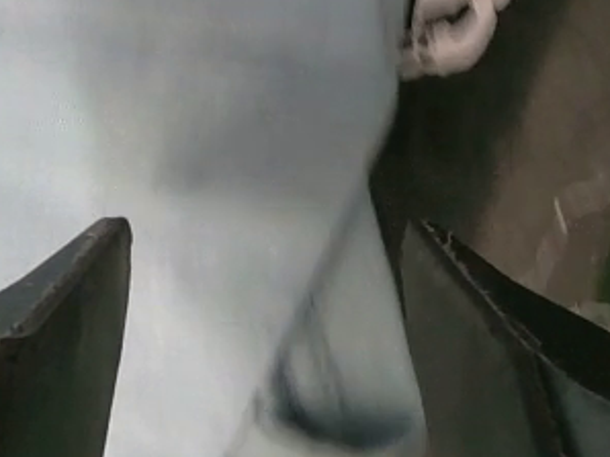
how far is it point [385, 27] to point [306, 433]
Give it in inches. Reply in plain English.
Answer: roughly 4 inches
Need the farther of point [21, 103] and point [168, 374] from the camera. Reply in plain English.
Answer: Point [168, 374] is the farther one.
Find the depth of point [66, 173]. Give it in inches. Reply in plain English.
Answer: Estimated at 7 inches.
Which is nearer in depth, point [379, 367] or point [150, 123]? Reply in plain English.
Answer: Point [150, 123] is closer to the camera.
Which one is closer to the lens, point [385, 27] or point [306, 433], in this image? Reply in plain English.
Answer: Going with point [385, 27].
